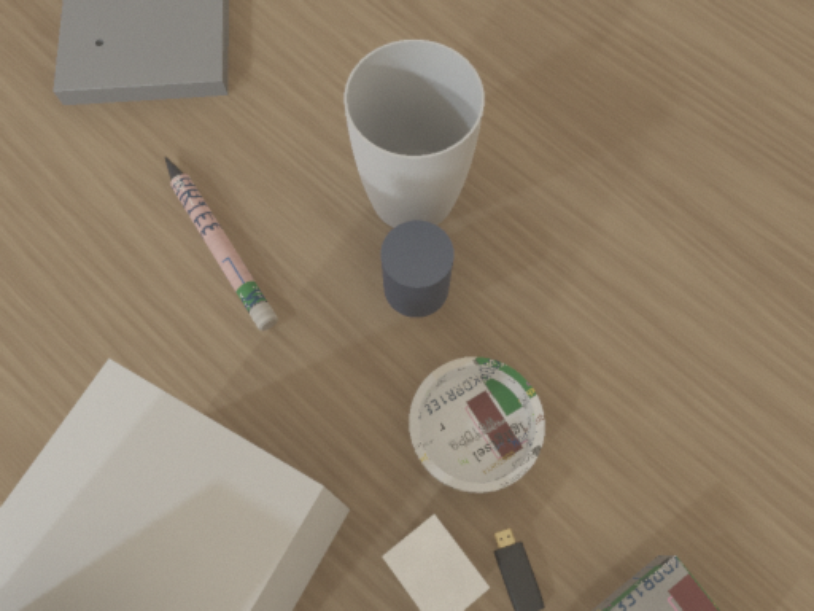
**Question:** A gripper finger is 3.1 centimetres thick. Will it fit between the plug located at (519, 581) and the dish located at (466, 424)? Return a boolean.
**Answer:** False

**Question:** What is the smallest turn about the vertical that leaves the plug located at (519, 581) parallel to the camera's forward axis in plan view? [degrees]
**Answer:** ~18 deg

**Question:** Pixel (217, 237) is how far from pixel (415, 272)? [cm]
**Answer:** ~11.1 centimetres

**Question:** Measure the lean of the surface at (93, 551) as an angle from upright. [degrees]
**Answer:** ~90 deg

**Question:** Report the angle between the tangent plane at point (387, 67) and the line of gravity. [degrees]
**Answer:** ~1 deg

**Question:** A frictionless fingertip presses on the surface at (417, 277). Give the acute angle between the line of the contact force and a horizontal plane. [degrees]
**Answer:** ~90 deg

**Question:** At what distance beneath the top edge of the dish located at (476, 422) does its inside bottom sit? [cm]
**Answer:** ~1.3 centimetres

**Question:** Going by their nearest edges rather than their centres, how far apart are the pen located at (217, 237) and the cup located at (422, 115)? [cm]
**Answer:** ~7.2 centimetres

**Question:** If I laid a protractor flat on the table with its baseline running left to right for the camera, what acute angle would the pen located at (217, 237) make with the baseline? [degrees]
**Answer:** ~57 deg

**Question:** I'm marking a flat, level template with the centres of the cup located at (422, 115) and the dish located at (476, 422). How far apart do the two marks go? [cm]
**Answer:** ~13.1 centimetres

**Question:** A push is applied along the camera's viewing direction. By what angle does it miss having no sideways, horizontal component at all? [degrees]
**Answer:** ~20 deg

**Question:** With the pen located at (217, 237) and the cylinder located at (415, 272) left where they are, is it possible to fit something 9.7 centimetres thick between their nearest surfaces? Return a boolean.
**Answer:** False

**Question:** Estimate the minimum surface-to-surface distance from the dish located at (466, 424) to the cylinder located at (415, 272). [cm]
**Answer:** ~3.0 centimetres

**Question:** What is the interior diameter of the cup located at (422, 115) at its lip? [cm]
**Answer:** ~5.8 centimetres

